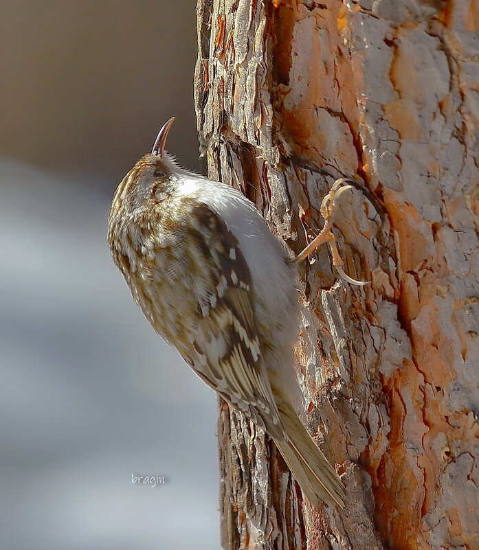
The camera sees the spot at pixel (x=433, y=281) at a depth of 23.8 cm.
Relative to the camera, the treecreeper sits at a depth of 26.5 cm.
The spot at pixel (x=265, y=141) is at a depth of 25.7 cm.
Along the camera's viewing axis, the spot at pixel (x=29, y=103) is 38.5 cm out.
